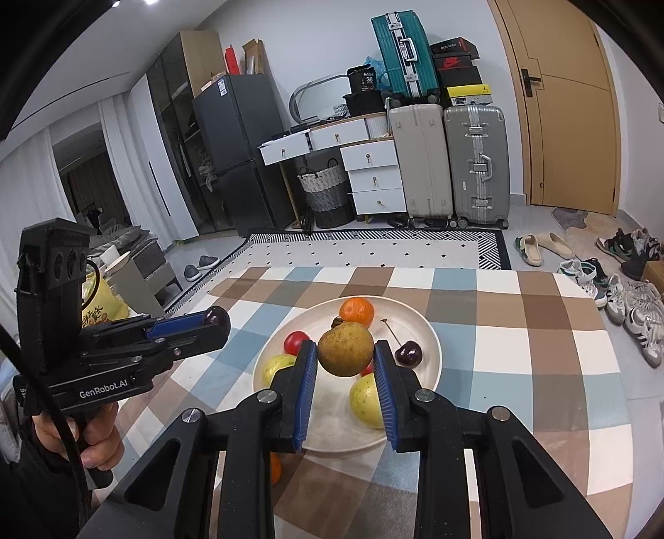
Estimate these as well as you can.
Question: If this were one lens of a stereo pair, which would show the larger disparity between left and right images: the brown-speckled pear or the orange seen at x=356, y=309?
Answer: The brown-speckled pear

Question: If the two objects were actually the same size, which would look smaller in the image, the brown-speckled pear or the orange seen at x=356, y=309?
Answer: The orange

